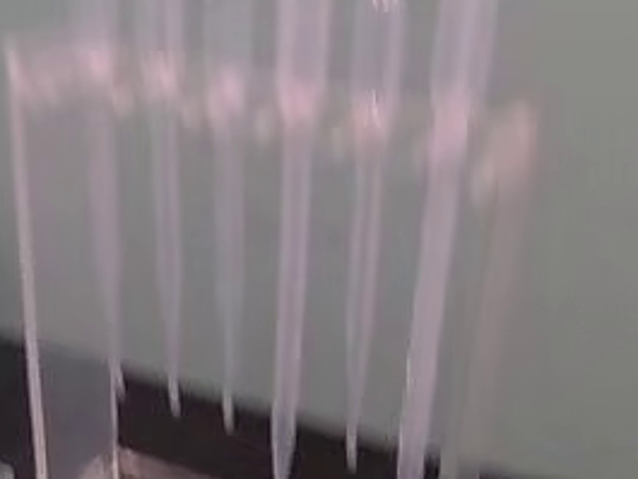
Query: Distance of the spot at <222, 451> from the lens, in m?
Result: 0.415 meters
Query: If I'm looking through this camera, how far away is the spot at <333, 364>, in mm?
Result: 683 millimeters
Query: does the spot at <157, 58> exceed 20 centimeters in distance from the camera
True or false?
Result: true
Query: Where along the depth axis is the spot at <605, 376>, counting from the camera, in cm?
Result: 65.4 centimeters
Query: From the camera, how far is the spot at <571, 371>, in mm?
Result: 663 millimeters
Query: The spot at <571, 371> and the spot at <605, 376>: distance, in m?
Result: 0.023 meters
